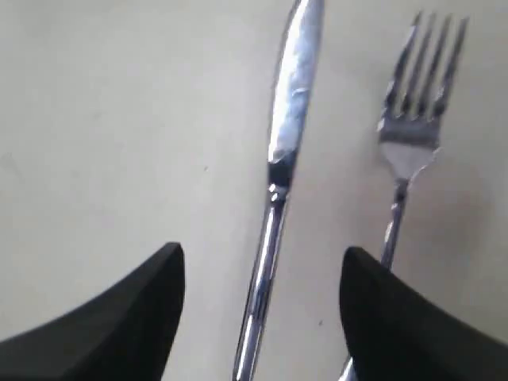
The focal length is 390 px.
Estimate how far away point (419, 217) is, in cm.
18.0
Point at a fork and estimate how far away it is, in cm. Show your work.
Location: (411, 115)
Opposite edges: (378, 131), (439, 145)
Size in pixels = √((439 − 378)² + (145 − 131)²) = 63 px
Actual size ≈ 2.7 cm
Distance = focal length × actual size ÷ size in pixels = 390 × 2.7 ÷ 63 = 16.7 cm
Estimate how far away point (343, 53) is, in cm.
17.6
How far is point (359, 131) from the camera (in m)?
0.18
